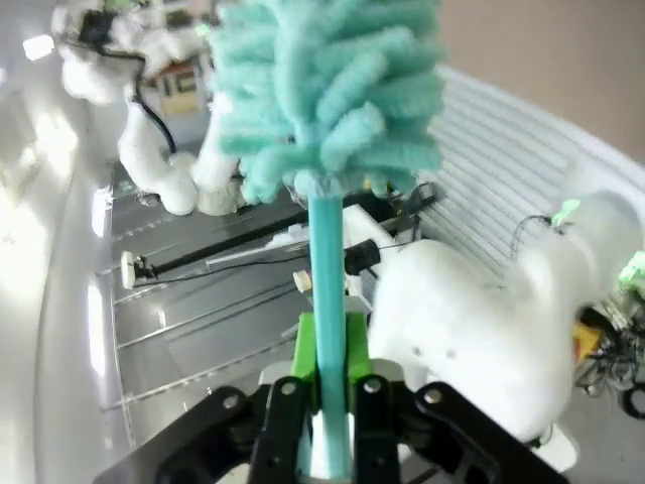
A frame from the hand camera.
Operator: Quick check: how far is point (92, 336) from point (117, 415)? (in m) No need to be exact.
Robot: Just about 0.78 metres.
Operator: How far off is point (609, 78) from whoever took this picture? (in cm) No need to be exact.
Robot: About 28 centimetres from the camera.
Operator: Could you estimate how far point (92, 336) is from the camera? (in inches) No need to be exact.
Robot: Estimated at 110 inches.
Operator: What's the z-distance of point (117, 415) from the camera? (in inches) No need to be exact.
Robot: About 97 inches.
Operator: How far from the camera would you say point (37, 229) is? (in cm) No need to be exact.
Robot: Somewhere near 233 centimetres.
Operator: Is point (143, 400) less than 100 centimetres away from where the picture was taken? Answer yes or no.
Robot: no
